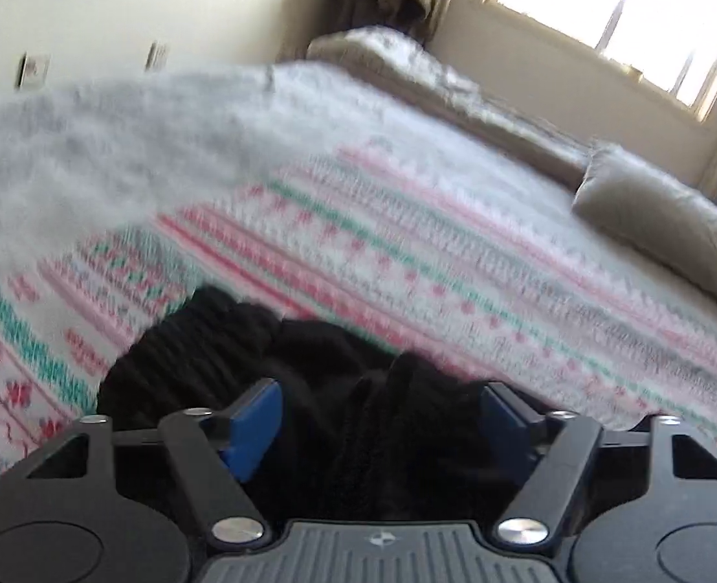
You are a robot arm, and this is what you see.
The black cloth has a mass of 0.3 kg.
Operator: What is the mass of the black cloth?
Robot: The black cloth has a mass of 0.3 kg.
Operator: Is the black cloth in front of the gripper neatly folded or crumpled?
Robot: The black cloth is crumpled.
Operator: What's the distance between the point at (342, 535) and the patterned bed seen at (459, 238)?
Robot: 50.1 cm
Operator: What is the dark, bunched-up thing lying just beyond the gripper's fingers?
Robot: A piece of black fabric
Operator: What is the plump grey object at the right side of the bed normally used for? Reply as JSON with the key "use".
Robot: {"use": "resting the head on"}
